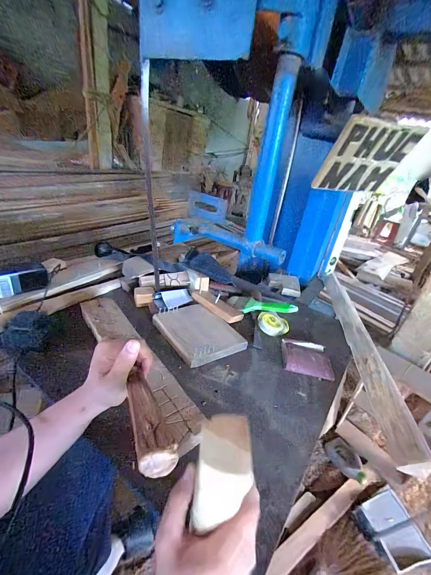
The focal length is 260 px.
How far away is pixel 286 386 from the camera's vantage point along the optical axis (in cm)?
50.3

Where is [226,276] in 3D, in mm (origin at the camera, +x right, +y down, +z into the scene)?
(36, -28, 792)

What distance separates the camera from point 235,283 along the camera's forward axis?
2.637ft

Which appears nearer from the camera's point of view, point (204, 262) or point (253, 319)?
point (253, 319)

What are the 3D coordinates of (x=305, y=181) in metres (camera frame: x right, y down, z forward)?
(0.282, -0.323, 0.826)

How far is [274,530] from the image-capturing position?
301 mm

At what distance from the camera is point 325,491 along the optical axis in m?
1.02

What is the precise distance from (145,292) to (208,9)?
52.7 cm

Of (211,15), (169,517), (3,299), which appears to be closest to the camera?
(169,517)

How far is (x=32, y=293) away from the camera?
601 mm

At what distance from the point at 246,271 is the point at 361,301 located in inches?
69.78

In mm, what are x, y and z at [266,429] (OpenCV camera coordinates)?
(85, 234, 417)

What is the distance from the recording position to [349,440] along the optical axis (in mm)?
1224

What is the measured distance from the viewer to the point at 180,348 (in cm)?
52.0

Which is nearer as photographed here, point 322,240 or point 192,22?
point 192,22

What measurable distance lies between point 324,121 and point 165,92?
0.38 meters

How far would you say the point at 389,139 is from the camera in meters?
0.52

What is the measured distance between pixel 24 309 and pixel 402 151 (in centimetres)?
86.0

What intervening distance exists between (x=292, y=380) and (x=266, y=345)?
0.338 ft

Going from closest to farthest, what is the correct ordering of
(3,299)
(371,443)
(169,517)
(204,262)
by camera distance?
(169,517)
(3,299)
(204,262)
(371,443)

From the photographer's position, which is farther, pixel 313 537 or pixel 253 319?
pixel 313 537

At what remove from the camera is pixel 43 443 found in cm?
33.4

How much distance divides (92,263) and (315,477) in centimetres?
121.8
